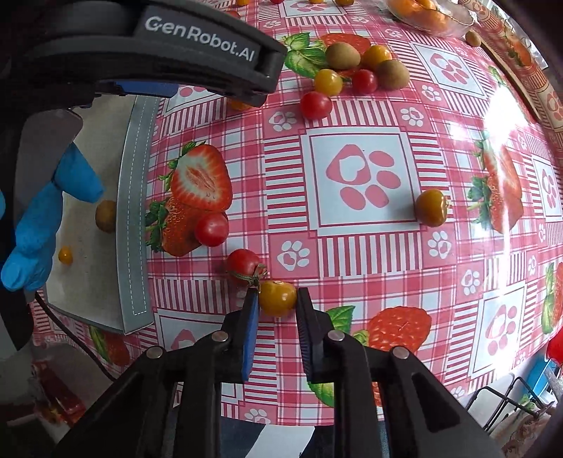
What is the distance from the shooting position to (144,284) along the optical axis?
0.520ft

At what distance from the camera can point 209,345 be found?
6.8 cm

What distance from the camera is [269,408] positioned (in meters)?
0.13

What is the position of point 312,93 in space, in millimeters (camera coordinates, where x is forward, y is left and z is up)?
(124, -25, 102)

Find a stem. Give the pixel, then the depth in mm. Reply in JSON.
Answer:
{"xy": [255, 278], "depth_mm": 132}

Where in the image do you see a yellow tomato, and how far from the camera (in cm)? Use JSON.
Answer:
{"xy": [278, 297], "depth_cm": 11.0}

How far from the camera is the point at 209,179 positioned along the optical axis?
6.08 inches

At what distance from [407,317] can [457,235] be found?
69mm

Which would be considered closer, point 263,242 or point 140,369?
point 140,369

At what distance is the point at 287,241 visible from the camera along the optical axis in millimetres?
141

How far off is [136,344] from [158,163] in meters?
0.18

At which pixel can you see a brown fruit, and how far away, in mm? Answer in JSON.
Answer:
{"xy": [106, 216], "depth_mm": 144}

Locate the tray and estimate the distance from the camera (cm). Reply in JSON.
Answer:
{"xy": [135, 218], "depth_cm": 15.6}

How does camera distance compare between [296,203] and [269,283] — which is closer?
[269,283]

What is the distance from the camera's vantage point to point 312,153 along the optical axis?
0.14 metres

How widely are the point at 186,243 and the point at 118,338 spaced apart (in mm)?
147

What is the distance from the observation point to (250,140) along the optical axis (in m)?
0.15

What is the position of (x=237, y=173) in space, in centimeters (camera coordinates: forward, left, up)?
(15.0, 2.8, 4.8)

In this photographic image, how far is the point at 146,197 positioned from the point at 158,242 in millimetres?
46

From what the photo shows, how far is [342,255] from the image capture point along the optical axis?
0.13 metres

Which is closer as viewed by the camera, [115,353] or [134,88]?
[134,88]
